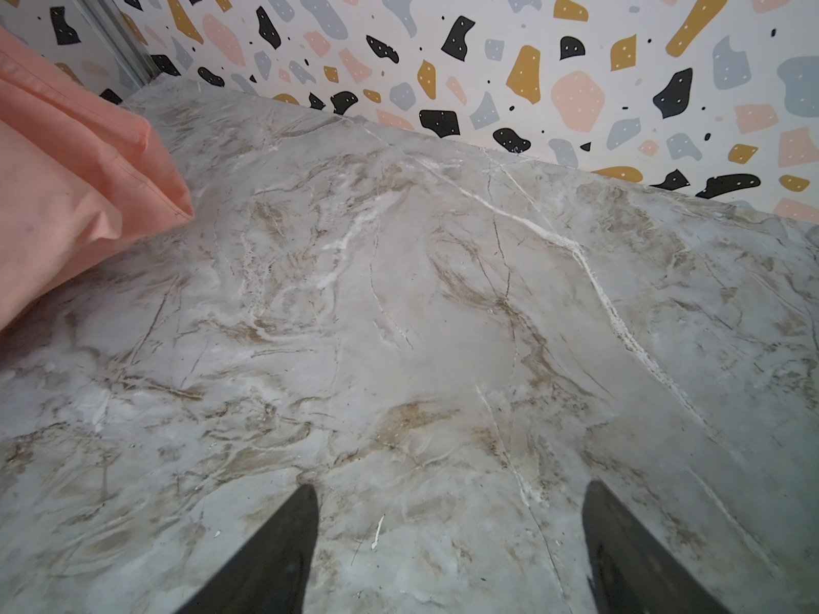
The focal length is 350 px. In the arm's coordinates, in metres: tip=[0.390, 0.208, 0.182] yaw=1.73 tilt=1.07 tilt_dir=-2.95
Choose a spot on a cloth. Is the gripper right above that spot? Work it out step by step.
Cloth: at (74, 180)
Spot straight below the gripper: (459, 532)
Offset right in the image: about -0.275 m
Offset up in the image: about 0.203 m
Image right, in the arm's axes = (cos(yaw), sin(yaw)) = (cos(1.73), sin(1.73)) = (-0.159, 0.987)
Image up, in the arm's axes = (-sin(yaw), cos(yaw)) = (-0.987, -0.159)
Move = offset right * image right + offset up * image up = -0.275 * (-0.159, 0.987) + 0.203 * (-0.987, -0.159) = (-0.157, -0.304) m
New position = tip + move = (0.390, 0.208) + (-0.157, -0.304) = (0.233, -0.096) m
Distance to move = sqrt((-0.157)^2 + (-0.304)^2) = 0.342 m
Lined up (within 0.02 m)? 0.342 >= 0.02, so no
